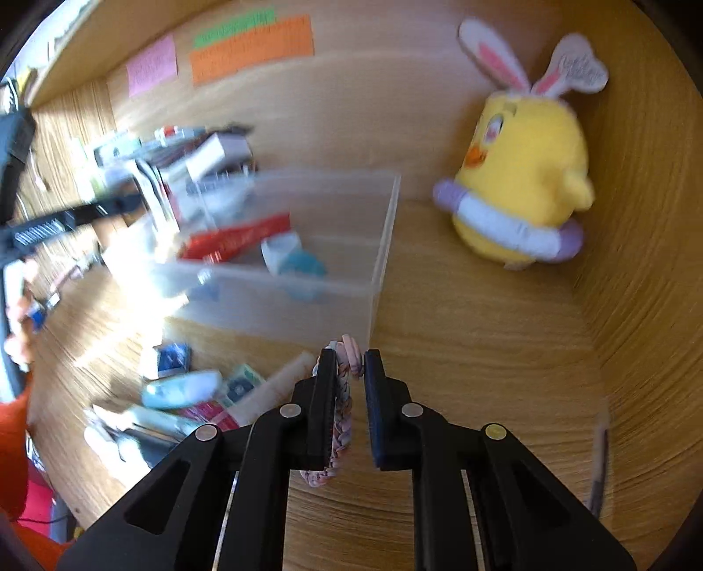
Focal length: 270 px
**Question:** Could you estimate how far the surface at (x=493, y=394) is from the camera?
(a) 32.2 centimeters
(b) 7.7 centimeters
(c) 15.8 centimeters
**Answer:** c

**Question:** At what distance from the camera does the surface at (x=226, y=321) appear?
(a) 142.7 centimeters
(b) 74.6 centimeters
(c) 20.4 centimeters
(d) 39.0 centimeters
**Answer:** c

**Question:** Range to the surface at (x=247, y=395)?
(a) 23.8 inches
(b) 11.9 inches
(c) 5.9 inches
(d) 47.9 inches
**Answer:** c

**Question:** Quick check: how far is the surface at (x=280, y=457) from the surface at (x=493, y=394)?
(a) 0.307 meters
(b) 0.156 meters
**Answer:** b

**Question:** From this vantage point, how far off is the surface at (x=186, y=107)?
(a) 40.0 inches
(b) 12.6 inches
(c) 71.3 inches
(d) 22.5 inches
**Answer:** b

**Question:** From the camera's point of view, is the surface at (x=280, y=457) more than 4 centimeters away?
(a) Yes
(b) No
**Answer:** a

